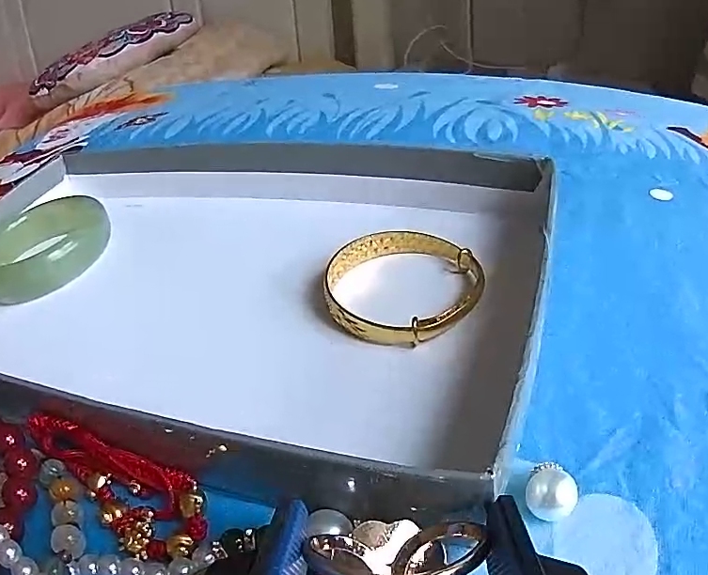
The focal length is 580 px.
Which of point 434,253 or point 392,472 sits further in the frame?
point 434,253

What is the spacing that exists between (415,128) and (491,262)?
0.175 m

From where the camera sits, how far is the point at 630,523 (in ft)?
0.428

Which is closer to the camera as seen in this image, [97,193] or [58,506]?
[58,506]

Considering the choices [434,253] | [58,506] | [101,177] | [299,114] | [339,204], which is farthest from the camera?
[299,114]

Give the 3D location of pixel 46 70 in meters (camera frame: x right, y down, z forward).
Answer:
(-0.644, -0.475, 1.040)

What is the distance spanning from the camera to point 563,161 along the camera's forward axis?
31.5cm

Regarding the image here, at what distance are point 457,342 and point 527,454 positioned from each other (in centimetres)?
4.9

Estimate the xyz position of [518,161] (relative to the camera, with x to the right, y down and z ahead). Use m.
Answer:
(0.072, -0.057, 0.247)

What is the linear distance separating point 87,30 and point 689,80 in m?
1.430

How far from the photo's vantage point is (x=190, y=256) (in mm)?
259

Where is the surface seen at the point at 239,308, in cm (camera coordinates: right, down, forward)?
(-4.4, 0.8, 22.1)

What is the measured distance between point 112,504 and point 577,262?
19.6 centimetres

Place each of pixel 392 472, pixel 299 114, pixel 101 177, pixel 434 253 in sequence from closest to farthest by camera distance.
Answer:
pixel 392 472, pixel 434 253, pixel 101 177, pixel 299 114

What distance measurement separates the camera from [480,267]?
0.700 ft

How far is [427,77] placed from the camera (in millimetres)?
476

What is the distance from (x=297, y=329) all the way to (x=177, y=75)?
915 mm

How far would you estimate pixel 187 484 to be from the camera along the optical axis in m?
0.147

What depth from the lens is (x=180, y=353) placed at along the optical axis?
8.03 inches

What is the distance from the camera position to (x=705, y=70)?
724mm

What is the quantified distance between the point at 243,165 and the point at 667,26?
1020 millimetres

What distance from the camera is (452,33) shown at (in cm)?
107.9

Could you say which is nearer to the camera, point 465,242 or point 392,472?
point 392,472
